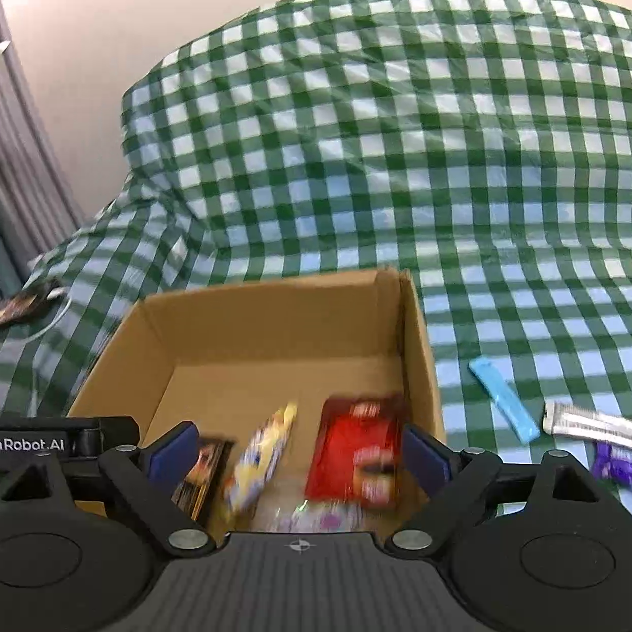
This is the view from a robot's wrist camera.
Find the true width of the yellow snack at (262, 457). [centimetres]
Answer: 3.0
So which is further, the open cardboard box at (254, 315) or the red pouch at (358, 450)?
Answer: open cardboard box
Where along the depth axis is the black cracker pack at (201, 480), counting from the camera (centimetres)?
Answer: 30.0
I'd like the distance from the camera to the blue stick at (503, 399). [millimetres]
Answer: 344
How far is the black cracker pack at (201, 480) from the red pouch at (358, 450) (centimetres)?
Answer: 13.6
